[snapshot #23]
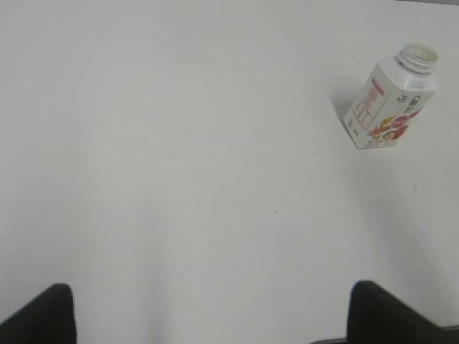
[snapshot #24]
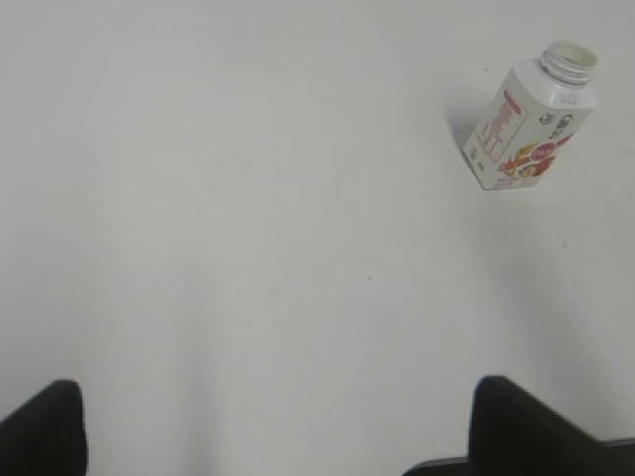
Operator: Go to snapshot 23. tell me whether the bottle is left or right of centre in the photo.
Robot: right
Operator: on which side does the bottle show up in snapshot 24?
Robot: right
